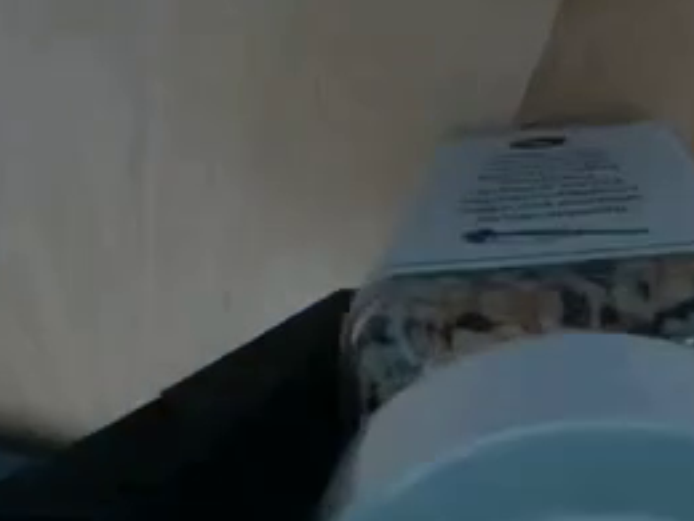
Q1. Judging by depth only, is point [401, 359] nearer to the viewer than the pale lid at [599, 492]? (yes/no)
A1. no

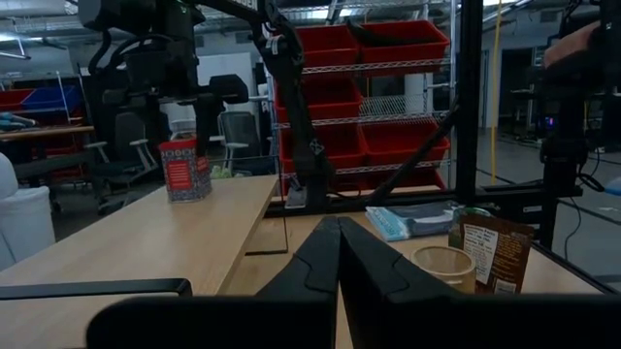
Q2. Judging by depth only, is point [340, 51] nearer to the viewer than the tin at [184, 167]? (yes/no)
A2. no

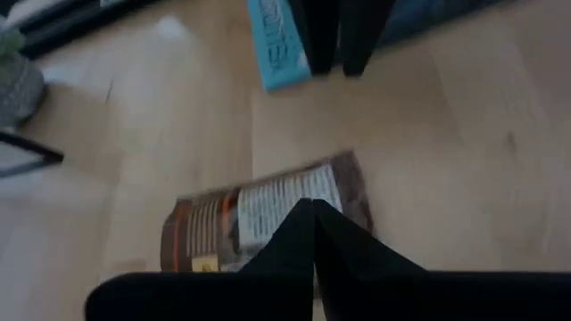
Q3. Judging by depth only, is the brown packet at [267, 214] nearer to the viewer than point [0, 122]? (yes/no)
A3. yes

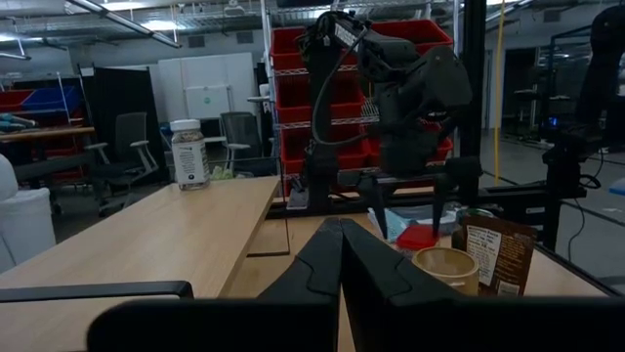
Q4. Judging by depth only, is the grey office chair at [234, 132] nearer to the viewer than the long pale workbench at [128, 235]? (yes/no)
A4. no

